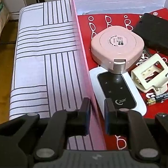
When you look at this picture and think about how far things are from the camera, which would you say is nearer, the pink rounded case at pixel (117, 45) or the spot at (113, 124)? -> the spot at (113, 124)
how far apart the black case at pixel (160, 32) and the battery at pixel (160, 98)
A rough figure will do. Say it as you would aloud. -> five inches
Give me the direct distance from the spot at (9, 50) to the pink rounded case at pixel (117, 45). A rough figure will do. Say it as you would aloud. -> forty-two inches
